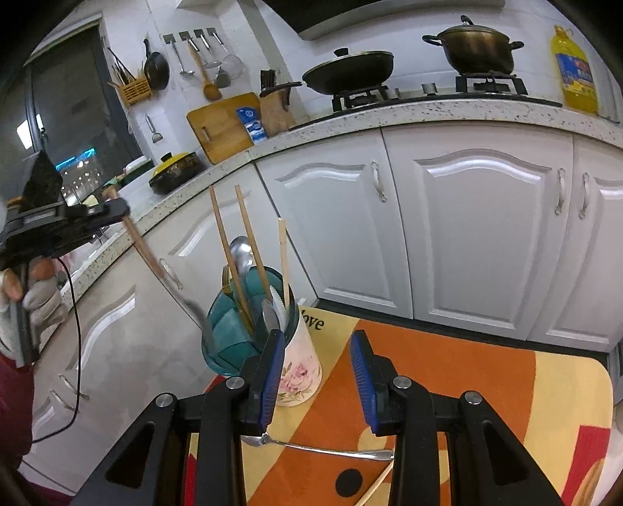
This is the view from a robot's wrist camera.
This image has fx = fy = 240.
Prompt: Identify the one closer to the camera: the spoon seen at [319, 448] or the teal holder seen at [230, 331].
Response: Of the teal holder seen at [230, 331] and the spoon seen at [319, 448], the one nearer the lens is the spoon.

Prompt: Identify the one closer to the camera: the spot at [363, 211] or the spot at [301, 460].
Response: Of the spot at [301, 460] and the spot at [363, 211], the one nearer the lens is the spot at [301, 460].

Prompt: Identify the one closer to the camera: the chopsticks seen at [226, 249] or the spot at [172, 150].
Response: Of the spot at [172, 150] and the chopsticks seen at [226, 249], the one nearer the lens is the chopsticks seen at [226, 249].

Prompt: Identify the one closer to the camera: the spot at [134, 167] or the floral cup seen at [300, 366].
Response: Of the floral cup seen at [300, 366] and the spot at [134, 167], the one nearer the lens is the floral cup seen at [300, 366].

Prompt: Identify the one closer to the camera: the spot at [171, 392] or the spot at [205, 111].
Response: Of the spot at [205, 111] and the spot at [171, 392], the one nearer the lens is the spot at [171, 392].

Prompt: camera to the spot at [210, 105] distance pls
Roughly is fine.
Response: The depth of the spot at [210, 105] is 78 cm.

Prompt: How distant is the chopsticks seen at [226, 249] from the spoon seen at [319, 448]? Roughly is fine.
Response: Measured point to point, the spoon seen at [319, 448] and the chopsticks seen at [226, 249] are 25 cm apart.

Prompt: Give me the direct distance from the teal holder seen at [230, 331] to the spot at [205, 111]. Roughly is fine.
Response: The spot at [205, 111] lies at a distance from the teal holder seen at [230, 331] of about 99 cm.

